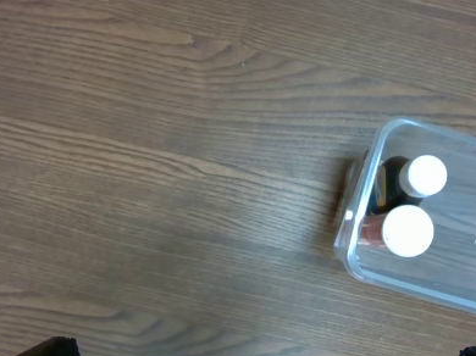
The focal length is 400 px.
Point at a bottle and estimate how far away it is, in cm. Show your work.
Pixel: (396, 231)
Opposite edges: (396, 206), (396, 255)
Span in the image = 255 - 206 = 49 px
Physical span ≈ 3.3 cm
Depth = focal length * physical span / span in the image = 400 * 3.3 / 49 = 26.9 cm
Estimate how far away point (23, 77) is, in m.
0.389
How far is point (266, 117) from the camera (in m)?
0.404
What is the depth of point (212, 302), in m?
0.392
